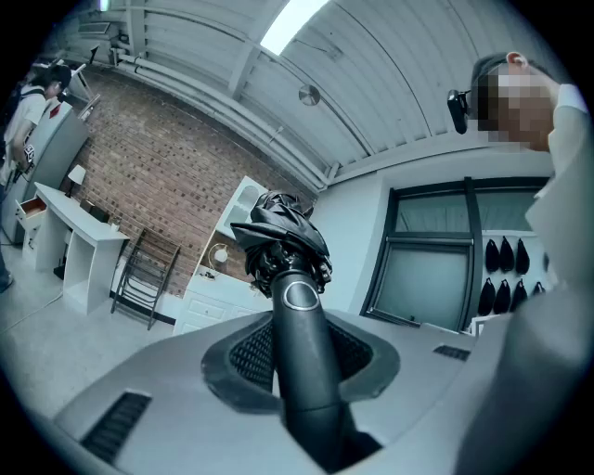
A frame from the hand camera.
Query: Find a dark handle and give the pixel. Answer in JSON.
Result: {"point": [302, 353]}
Query: Which sits in front relative to the camera, the spot at pixel (396, 199) or the spot at pixel (211, 319)? Answer in JSON.
Result: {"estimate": "spot at pixel (211, 319)"}
Query: Find the bunched canopy. Give the pixel, then the depth in m. Answer in JSON.
Result: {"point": [280, 233], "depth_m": 0.11}
Query: what is distance between the spot at pixel (211, 263) and the spot at pixel (350, 166)
In m, please. Answer in JSON.
Result: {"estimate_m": 2.31}
